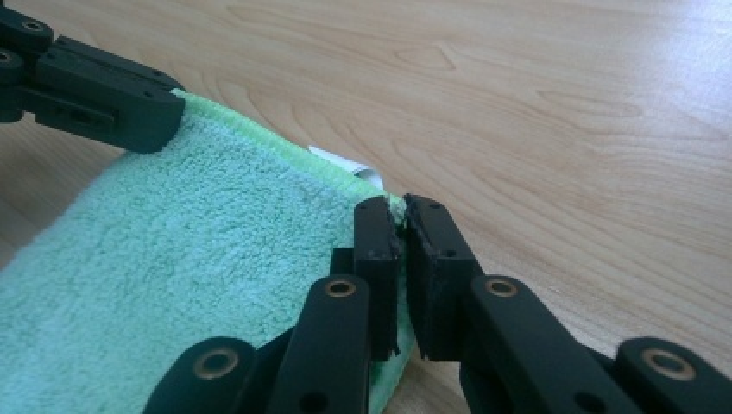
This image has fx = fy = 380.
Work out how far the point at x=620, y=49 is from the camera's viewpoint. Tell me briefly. From the viewpoint of this photo, the point at x=620, y=49 is 15.7 cm away.
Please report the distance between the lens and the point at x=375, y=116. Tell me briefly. The camera sees the point at x=375, y=116 at a depth of 15.9 cm.
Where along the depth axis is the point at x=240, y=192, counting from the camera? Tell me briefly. Relative to the camera, the point at x=240, y=192 sits at a depth of 11.2 cm.
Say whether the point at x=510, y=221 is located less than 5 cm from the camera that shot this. no
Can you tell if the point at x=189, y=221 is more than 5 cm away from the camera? yes
